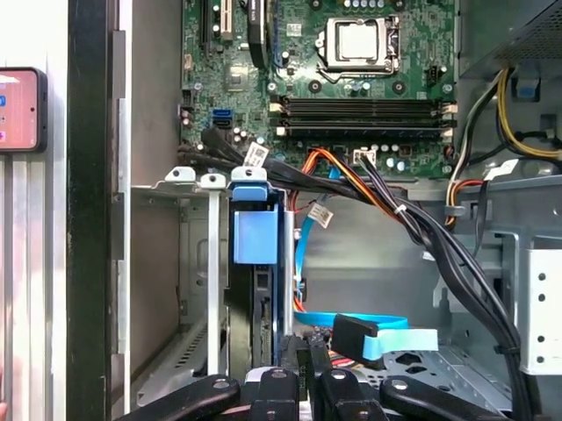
Give your best guess for how wide the CPU socket is. Answer: Around 5.1 cm
How long is the CPU socket physically? Answer: Around 7.3 cm
Roughly how far is the motherboard at column 349, row 78 from the CPU socket at column 356, row 47 in the actual scene? Answer: Around 2.7 cm
